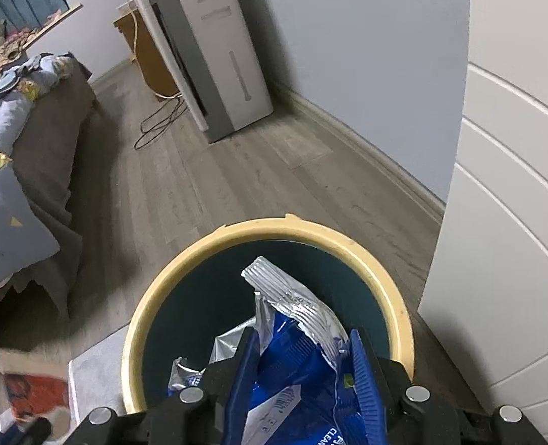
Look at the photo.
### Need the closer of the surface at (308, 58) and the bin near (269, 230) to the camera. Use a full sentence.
Of the surface at (308, 58) and the bin near (269, 230), the lower depth value goes to the bin near (269, 230).

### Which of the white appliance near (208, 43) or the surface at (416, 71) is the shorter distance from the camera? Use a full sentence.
For the white appliance near (208, 43) versus the surface at (416, 71), closer to the camera is the surface at (416, 71).

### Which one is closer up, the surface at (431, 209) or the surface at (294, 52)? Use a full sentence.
Between the surface at (431, 209) and the surface at (294, 52), the one closer to the camera is the surface at (431, 209).

